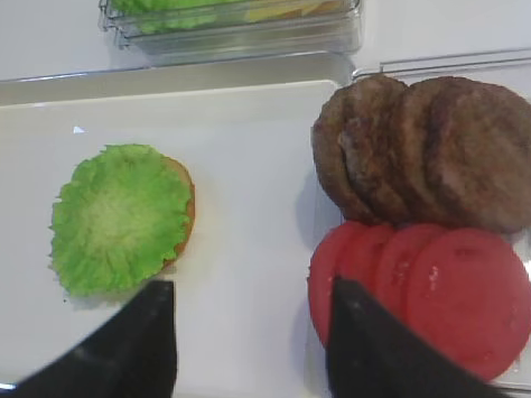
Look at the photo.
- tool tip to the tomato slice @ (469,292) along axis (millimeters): 159
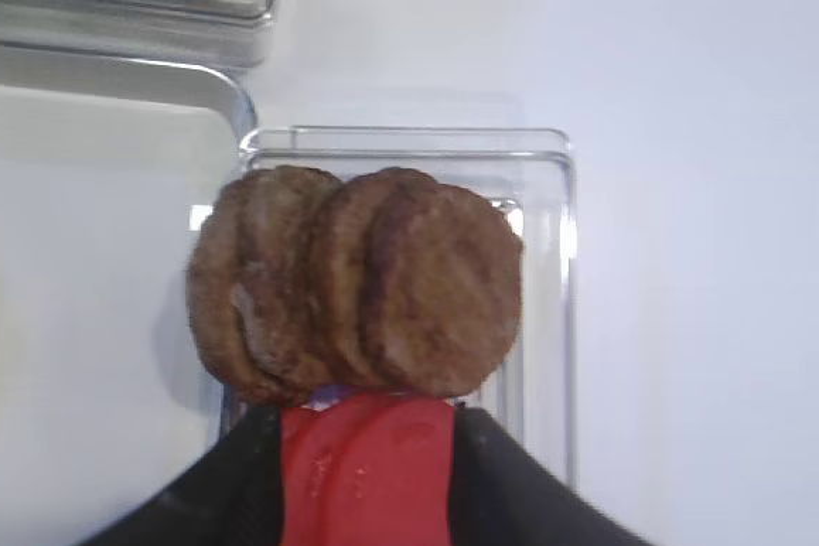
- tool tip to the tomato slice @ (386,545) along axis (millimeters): 121
